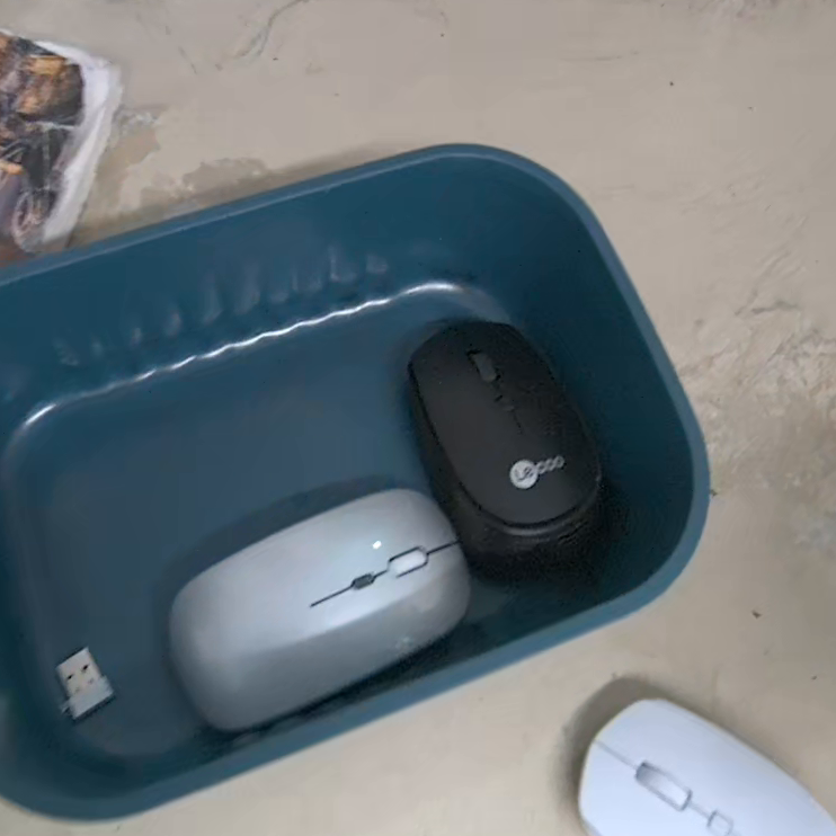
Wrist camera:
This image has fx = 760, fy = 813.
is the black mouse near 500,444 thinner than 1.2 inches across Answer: no
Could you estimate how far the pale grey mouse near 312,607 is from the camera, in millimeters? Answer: 253 millimeters
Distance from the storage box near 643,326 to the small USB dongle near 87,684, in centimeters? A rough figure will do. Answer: 22 centimeters
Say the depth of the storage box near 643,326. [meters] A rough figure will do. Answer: 0.25 meters
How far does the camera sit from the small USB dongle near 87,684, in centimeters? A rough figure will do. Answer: 26 centimeters
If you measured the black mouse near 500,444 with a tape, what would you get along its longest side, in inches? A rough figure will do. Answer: 4 inches
